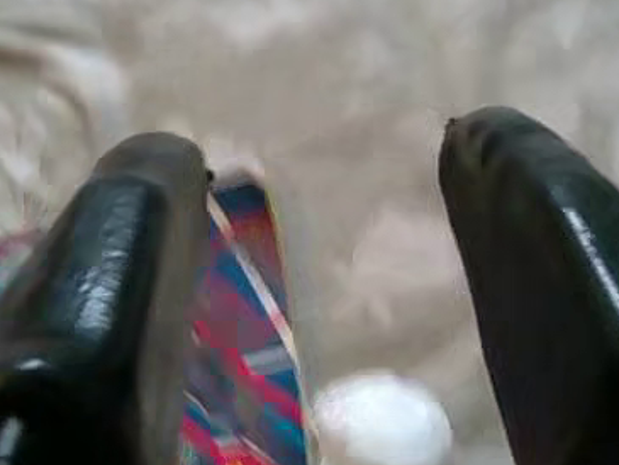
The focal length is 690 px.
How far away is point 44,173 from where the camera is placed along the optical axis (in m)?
0.294

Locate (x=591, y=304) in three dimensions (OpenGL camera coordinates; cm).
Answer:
(2.5, -0.7, -6.0)

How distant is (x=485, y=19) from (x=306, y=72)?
0.080m

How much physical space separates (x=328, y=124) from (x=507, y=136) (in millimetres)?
205

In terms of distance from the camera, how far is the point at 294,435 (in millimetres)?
218

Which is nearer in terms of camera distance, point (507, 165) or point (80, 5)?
point (507, 165)

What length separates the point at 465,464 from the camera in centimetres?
21.5

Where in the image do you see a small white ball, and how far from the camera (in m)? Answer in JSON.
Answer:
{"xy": [379, 452], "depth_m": 0.203}

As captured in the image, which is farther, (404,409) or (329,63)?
(329,63)

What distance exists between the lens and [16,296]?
6.3cm

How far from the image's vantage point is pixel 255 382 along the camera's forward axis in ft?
0.743

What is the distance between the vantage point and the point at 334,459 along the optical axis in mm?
207

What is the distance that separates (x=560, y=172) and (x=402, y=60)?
0.230 m

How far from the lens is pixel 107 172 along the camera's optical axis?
0.244ft

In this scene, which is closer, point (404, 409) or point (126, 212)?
point (126, 212)

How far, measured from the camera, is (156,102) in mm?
302

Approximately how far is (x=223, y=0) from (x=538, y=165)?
10.92 inches

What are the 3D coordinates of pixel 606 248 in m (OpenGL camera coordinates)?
(0.027, -0.002, -0.062)
